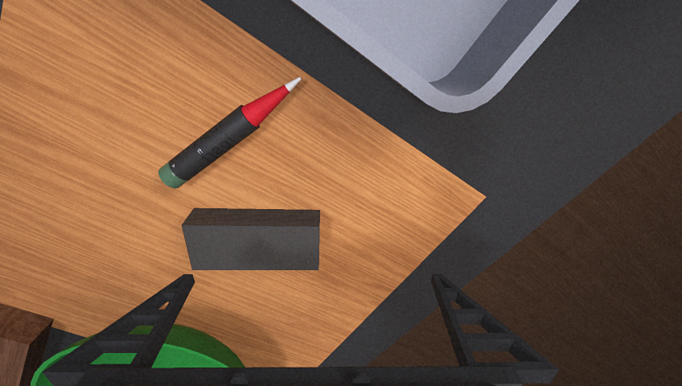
How far from the camera would you say the marker at pixel (x=222, y=137) is?
Answer: 159 mm
How far from the camera would you say the block at pixel (x=252, y=239) is?
Answer: 183 mm
How far from the camera would you say point (x=457, y=164) is?
Answer: 190 mm
How far from the camera would you say point (x=287, y=273) is?
Answer: 224 mm
How far from the camera would you say point (x=667, y=260) is?
Answer: 1153 mm
How far from the camera would you say point (x=92, y=193) is?
Answer: 186 mm
Camera distance of point (x=539, y=10)?
Answer: 120 mm
Find the distance between point (x=59, y=149) and the camera.
Answer: 172 mm
